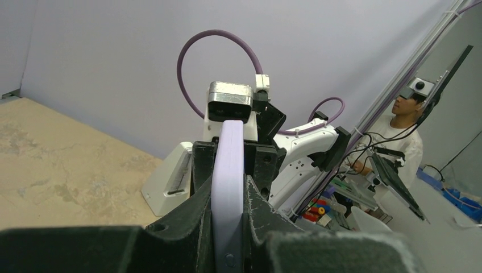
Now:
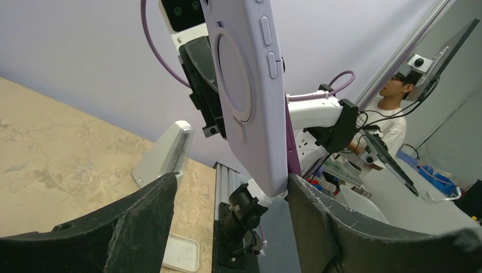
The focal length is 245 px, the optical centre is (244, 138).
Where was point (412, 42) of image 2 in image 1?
[412, 66]
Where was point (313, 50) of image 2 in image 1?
[314, 75]
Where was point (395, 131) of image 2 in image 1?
[413, 151]
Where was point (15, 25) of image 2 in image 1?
[50, 58]
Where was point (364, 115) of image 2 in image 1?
[366, 137]
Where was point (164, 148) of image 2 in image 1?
[170, 167]
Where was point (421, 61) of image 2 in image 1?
[422, 84]
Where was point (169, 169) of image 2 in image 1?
[174, 186]
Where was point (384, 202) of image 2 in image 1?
[406, 226]
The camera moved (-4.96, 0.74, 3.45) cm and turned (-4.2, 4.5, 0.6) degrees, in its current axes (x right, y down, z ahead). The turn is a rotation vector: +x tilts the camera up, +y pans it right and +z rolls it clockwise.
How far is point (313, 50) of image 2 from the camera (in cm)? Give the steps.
In image 1: (314, 75)
Lens distortion: small
Without the rotation = (314, 75) rotated by (4.2, -4.5, -0.6) degrees = (294, 56)
Shift in x = 294 - 313 = -19 px
Pixels from centre = 294 - 244 = 50 px
Depth = (focal length * move right - pixels from centre * move ahead) / shift = (245 * (-4.96) - 50 * 3.45) / (-19) = (-1215.2 - 172.5) / (-19) = -1387.7 / (-19) = 73.0 cm
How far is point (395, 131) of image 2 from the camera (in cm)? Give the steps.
In image 1: (413, 151)
Lens distortion: small
Without the rotation = (413, 151) rotated by (4.2, -4.5, -0.6) degrees = (386, 131)
Shift in x = 386 - 395 = -9 px, too small to triangulate
Depth ~ 149.3 cm
